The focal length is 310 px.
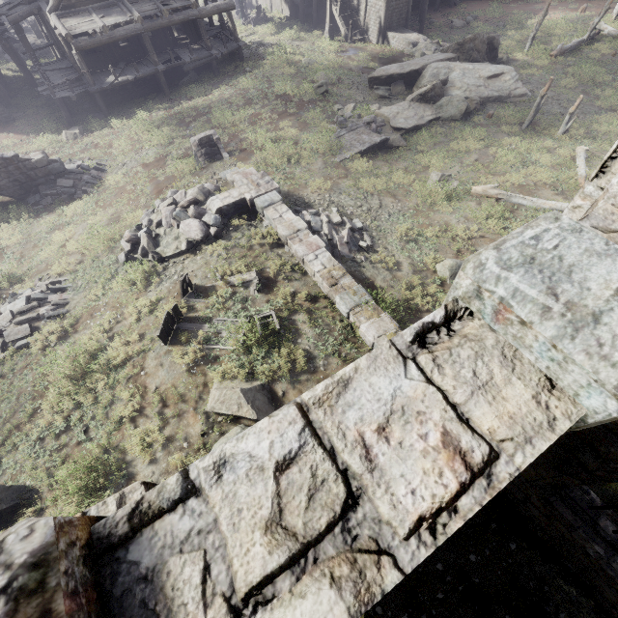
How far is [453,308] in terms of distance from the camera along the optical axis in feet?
4.58

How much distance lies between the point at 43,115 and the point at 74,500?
2870 centimetres

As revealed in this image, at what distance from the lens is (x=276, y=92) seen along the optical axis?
64.9 feet

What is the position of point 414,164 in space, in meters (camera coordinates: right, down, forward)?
(5.17, -7.06, 15.10)

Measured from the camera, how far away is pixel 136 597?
90cm

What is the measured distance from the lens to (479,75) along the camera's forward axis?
1917cm

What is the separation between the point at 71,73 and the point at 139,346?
25523mm

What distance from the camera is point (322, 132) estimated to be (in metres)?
15.8

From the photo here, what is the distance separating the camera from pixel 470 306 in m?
1.38

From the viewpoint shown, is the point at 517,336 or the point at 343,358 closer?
the point at 517,336

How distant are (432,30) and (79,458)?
42.1 meters

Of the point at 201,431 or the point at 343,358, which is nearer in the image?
the point at 201,431

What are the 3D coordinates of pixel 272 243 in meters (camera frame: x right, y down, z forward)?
(-1.25, -2.25, 10.65)

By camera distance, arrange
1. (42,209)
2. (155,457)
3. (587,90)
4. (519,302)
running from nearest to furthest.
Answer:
(519,302), (155,457), (42,209), (587,90)

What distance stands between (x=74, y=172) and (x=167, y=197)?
26.2 ft

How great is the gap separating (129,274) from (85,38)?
63.6 ft

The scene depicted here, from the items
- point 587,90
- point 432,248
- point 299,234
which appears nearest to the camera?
point 299,234

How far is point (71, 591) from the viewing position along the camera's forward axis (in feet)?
2.68

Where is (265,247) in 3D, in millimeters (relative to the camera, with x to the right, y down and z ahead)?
(-1502, -2096, 10562)

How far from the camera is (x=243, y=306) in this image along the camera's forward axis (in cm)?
911

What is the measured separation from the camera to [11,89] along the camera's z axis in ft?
85.8

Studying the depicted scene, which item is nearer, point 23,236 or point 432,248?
point 432,248

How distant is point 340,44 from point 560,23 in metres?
19.2
